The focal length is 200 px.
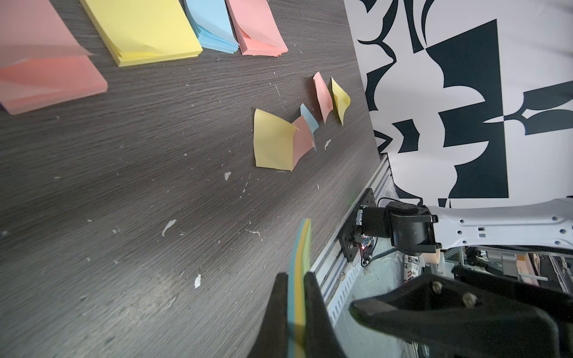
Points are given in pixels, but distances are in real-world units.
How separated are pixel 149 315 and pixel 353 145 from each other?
1.539 feet

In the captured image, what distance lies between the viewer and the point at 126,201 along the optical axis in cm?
16.1

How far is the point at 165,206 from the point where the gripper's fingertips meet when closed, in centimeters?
14.5

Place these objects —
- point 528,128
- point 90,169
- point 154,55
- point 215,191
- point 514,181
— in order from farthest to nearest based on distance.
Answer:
point 514,181 → point 528,128 → point 215,191 → point 154,55 → point 90,169

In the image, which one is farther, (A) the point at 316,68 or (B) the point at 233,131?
(A) the point at 316,68

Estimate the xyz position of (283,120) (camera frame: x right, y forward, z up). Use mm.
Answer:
(-13, 301, 73)

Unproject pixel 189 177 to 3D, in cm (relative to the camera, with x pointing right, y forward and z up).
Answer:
(-10.2, 19.9, -0.5)

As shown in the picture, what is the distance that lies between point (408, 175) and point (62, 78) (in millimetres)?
787

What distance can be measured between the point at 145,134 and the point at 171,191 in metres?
0.051

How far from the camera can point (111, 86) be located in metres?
0.160

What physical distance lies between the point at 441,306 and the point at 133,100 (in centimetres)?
26.6

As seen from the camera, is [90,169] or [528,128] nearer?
[90,169]

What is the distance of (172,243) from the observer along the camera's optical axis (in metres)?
0.183

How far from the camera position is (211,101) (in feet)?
0.734

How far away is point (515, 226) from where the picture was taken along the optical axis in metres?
0.307

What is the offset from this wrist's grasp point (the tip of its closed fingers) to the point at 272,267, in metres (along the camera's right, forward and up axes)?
(-0.026, 0.175, -0.070)

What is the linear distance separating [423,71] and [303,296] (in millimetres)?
676

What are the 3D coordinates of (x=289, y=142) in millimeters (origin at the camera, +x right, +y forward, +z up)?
(-4, 311, 44)

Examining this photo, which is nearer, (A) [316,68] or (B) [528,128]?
(A) [316,68]

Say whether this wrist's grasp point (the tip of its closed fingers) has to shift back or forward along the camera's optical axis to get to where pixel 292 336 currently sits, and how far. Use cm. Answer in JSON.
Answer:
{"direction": "back", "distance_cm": 3.1}

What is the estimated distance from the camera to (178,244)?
0.611 feet

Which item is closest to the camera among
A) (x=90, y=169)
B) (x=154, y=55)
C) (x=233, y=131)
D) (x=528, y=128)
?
(x=90, y=169)

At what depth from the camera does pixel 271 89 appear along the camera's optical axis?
0.299m

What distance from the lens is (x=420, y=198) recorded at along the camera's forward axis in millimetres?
697

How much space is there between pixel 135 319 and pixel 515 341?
0.767 feet

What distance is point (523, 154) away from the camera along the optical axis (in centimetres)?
50.8

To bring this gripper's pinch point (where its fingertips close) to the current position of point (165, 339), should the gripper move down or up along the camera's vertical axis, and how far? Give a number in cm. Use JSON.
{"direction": "down", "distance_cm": 8.5}
